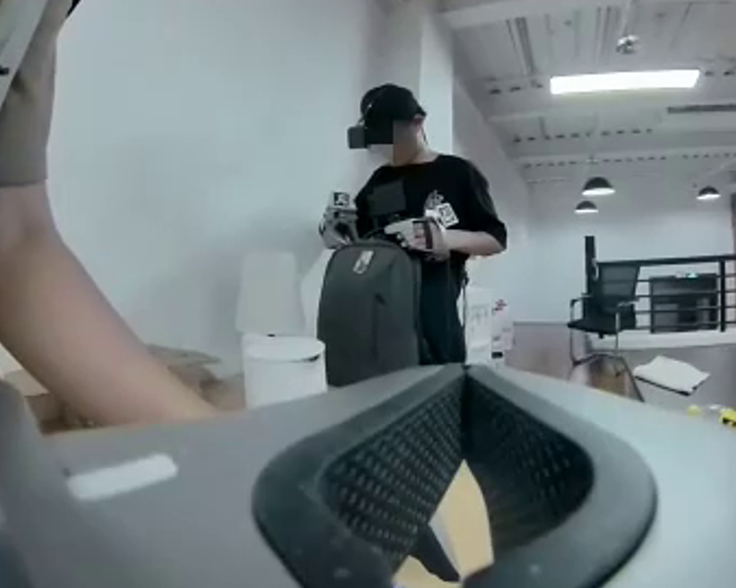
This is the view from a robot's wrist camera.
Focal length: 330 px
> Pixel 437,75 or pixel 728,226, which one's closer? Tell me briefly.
The closer one is pixel 437,75.
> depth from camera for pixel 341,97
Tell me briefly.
Roughly 1.33 m from the viewpoint.
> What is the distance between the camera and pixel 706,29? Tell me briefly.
Somewhere near 1.16 m.
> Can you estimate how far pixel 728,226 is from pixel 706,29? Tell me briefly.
It's about 3.78 m.
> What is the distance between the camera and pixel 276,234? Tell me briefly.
Approximately 1.16 m.
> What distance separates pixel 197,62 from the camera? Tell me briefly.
Roughly 0.80 m from the viewpoint.
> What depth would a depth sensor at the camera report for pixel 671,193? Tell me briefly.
Depth: 3.60 m.
